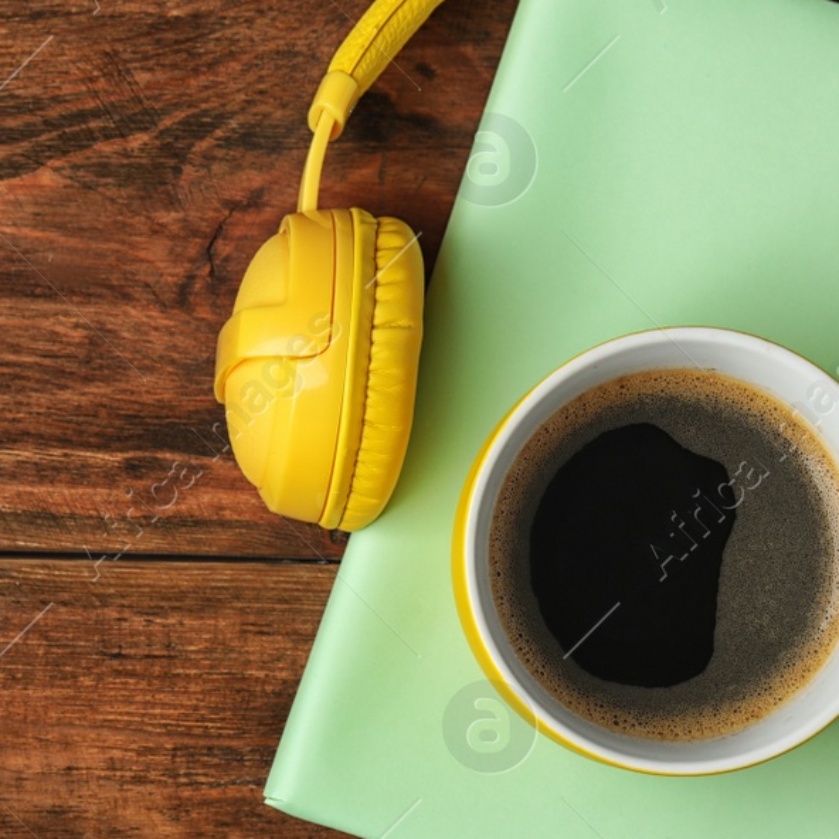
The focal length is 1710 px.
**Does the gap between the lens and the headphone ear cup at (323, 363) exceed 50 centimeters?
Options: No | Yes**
No

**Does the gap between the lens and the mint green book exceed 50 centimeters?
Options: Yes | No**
No

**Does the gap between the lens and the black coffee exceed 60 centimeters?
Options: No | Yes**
No

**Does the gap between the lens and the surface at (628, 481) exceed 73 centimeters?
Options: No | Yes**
No

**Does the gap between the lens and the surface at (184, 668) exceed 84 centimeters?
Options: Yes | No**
No

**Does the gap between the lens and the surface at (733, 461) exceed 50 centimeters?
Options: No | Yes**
No

